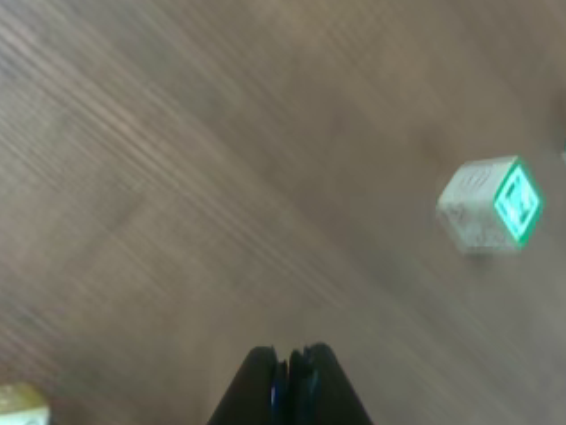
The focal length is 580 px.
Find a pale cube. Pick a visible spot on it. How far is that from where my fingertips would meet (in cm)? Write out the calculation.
Where the fingertips would meet: at (288, 377), depth ≈ 9.5 cm
Pale cube: at (490, 208), depth ≈ 25.1 cm
Ahead = object depth - fingertip depth = 25.1 - 9.5 = 15.6 cm
Right of the fingertips ≈ 8.6 cm
Down from the fingertips ≈ -1.8 cm
Straight-line distance = √(ahead² + right² + down²) = √(15.6² + 8.6² + (-1.8)²) = 17.9 cm
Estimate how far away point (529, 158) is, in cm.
32.1
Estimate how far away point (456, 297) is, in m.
0.270
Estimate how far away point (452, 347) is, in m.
0.265
